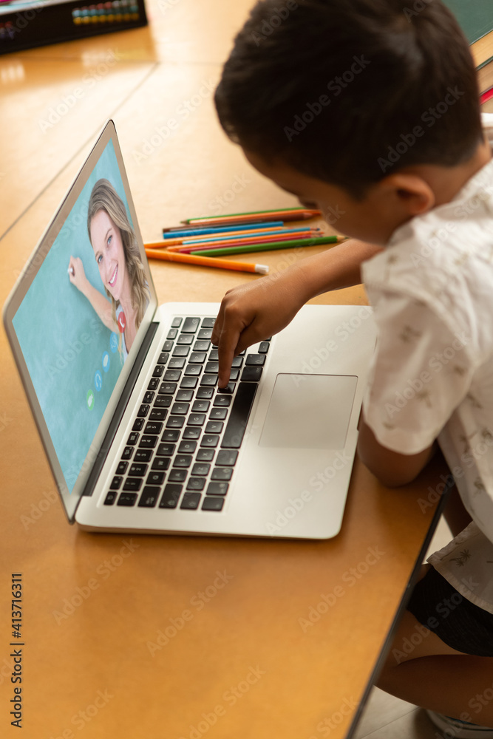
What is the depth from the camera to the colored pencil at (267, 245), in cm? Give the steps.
Edges: (195, 254), (343, 238)
Actual size parallel to the image plane ≈ 16.8 cm
Size in pixels = √((343 - 195)² + (254 - 238)²) = 149 px
Focal length ≈ 1720 px
Distance = focal length · actual size / size in pixels = 1720 · 16.8 / 149 = 193.9 cm
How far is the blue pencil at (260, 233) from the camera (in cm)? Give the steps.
Edges: (181, 243), (319, 228)
Actual size parallel to the image plane ≈ 15.9 cm
Size in pixels = √((319 - 181)² + (243 - 228)²) = 139 px
Distance = focal length · actual size / size in pixels = 1720 · 15.9 / 139 = 196.7 cm
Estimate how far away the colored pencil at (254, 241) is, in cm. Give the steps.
Edges: (168, 251), (320, 231)
Actual size parallel to the image plane ≈ 17.4 cm
Size in pixels = √((320 - 168)² + (251 - 231)²) = 153 px
Distance = focal length · actual size / size in pixels = 1720 · 17.4 / 153 = 195.6 cm
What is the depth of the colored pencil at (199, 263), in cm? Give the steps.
Edges: (145, 253), (268, 270)
Actual size parallel to the image plane ≈ 14.1 cm
Size in pixels = √((268 - 145)² + (270 - 253)²) = 124 px
Distance = focal length · actual size / size in pixels = 1720 · 14.1 / 124 = 195.6 cm
